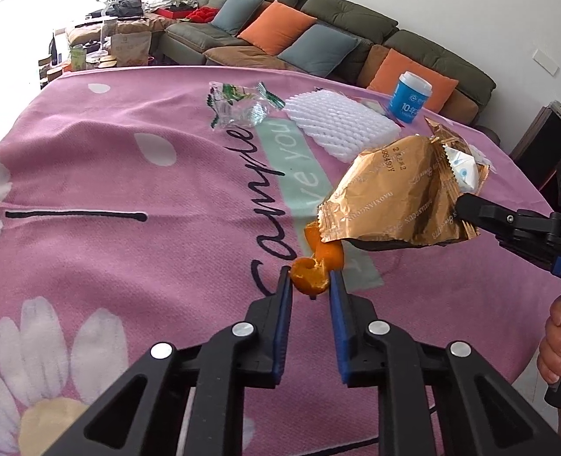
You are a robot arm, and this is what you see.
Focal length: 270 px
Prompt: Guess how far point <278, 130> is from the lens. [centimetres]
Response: 24.7 centimetres

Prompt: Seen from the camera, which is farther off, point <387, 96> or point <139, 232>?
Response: point <387, 96>

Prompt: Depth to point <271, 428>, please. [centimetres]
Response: 9.7 centimetres

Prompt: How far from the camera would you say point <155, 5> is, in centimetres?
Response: 171.5 centimetres

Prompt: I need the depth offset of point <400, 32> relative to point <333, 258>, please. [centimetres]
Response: 103.2 centimetres

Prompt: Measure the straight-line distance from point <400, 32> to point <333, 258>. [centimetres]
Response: 170.4 centimetres

